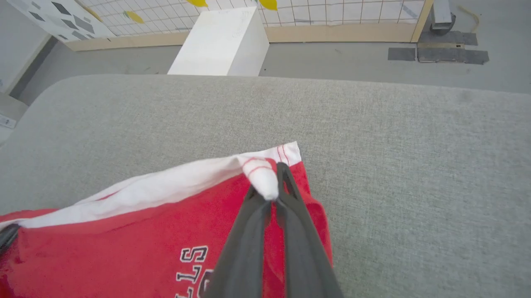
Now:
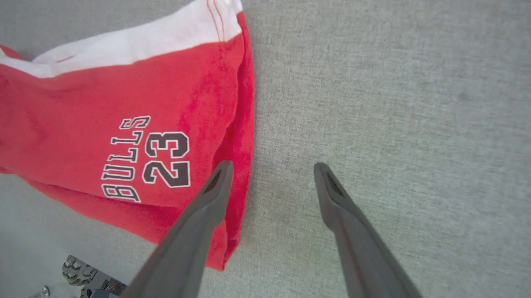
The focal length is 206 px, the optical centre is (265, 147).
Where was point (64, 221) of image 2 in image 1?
out of view
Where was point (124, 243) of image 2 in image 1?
out of view
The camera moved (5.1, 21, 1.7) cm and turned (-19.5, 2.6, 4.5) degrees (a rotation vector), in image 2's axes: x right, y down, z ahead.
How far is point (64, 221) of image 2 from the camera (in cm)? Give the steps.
In image 1: out of view, so can't triangulate
Depth by eye: about 19.3 cm
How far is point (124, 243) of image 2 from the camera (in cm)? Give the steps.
In image 1: out of view, so can't triangulate
Depth by eye: about 17.3 cm
